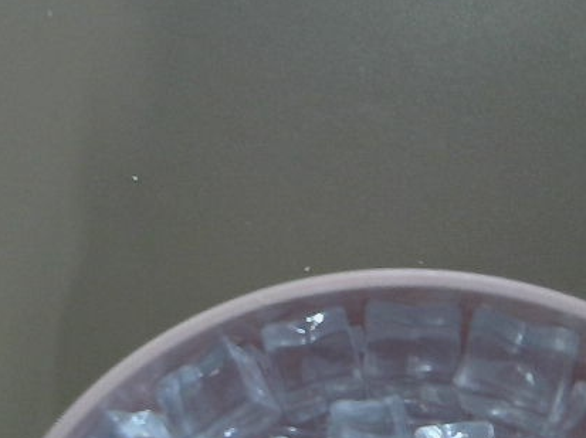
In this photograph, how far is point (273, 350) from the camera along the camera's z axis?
170 mm

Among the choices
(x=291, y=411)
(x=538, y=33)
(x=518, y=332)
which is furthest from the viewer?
(x=538, y=33)

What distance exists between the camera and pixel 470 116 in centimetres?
23.0

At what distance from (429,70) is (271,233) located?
80mm

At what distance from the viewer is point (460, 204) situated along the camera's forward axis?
0.231 metres

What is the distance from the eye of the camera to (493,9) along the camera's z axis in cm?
22.9

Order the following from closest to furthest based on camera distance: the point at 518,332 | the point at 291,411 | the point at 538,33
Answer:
the point at 518,332 < the point at 291,411 < the point at 538,33

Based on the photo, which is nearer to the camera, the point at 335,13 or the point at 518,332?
the point at 518,332

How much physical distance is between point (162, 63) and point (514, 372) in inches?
6.17

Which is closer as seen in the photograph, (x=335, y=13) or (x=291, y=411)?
(x=291, y=411)

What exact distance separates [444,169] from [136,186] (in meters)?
0.111

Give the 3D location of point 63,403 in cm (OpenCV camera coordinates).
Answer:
(-8.5, 6.8, 24.2)

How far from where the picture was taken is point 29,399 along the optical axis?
0.797ft

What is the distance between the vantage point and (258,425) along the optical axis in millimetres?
179

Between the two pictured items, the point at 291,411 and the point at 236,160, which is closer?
the point at 291,411

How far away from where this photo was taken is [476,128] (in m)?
0.230

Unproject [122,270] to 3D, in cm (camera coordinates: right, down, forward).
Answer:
(-6.3, 1.9, 24.0)

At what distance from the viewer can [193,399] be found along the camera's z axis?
0.550 ft

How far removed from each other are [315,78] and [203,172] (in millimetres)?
52

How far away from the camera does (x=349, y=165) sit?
233 millimetres

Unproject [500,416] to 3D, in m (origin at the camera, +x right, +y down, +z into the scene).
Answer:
(0.055, 0.053, 0.178)

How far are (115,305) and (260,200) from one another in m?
0.066

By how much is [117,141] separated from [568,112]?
0.524 ft
